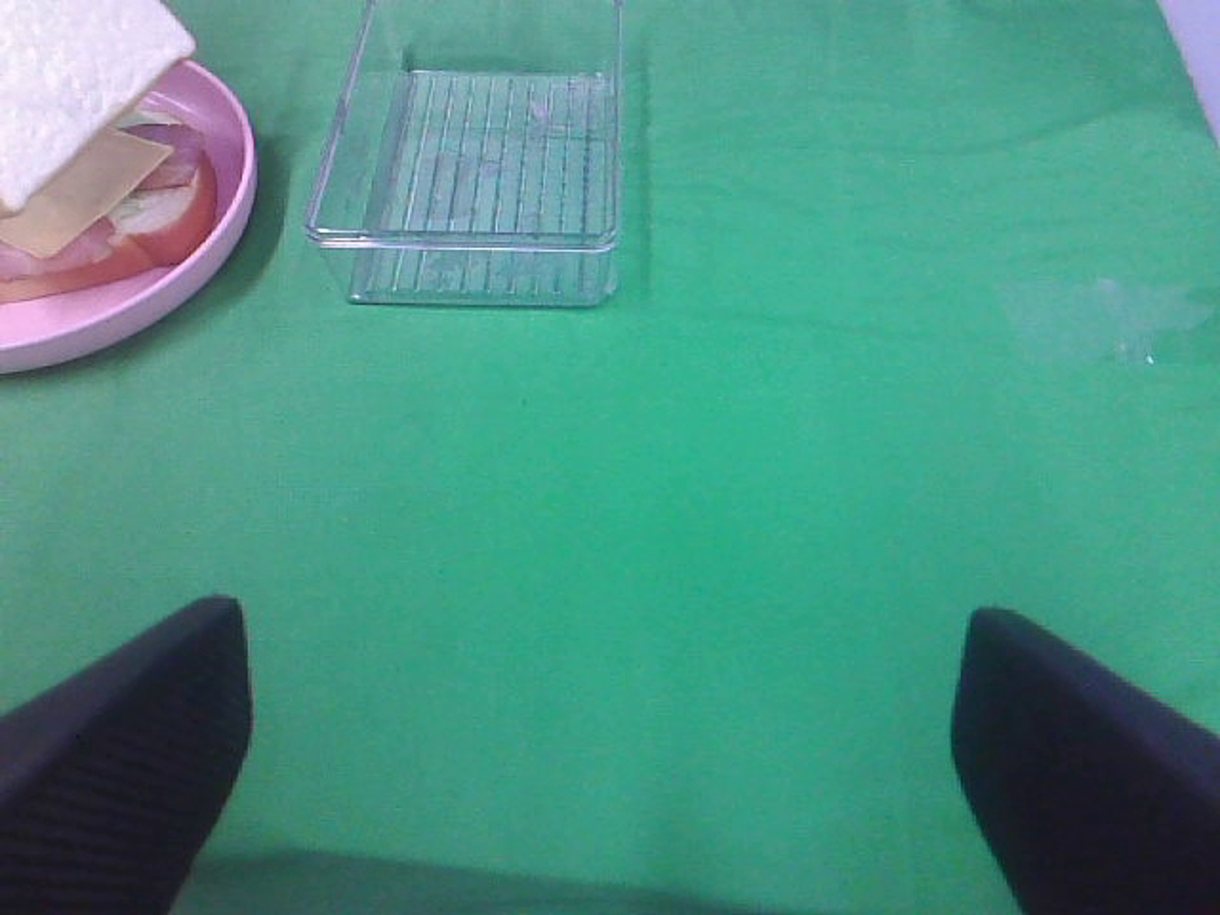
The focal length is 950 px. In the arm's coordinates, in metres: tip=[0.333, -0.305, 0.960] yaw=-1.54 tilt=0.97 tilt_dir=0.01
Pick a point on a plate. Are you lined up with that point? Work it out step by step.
Plate: at (69, 325)
Spot straight below the gripper: (577, 914)
Gap right in the picture ≈ -0.221 m
Gap up in the picture ≈ 0.232 m
Picture right, in the arm's axes = (cos(yaw), sin(yaw)) = (cos(-1.54), sin(-1.54)) = (0.031, -1.000)
Picture up, in the arm's axes = (-sin(yaw), cos(yaw)) = (1.000, 0.031)
Move = gap right × picture right + gap up × picture up = -0.221 × (0.031, -1.000) + 0.232 × (1.000, 0.031) = (0.225, 0.228) m
Target = tip + move = (0.333, -0.305) + (0.225, 0.228) = (0.558, -0.077) m
Distance to move = √(0.225² + 0.228²) = 0.320 m
Lined up (within 0.02 m)? 0.320 ≥ 0.02, so no
